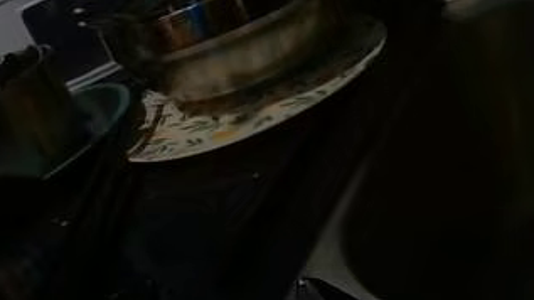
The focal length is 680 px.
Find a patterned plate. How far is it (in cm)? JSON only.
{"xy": [184, 135], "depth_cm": 42.1}
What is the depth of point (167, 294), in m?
0.27
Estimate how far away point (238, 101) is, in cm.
41.3
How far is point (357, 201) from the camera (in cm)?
34.6
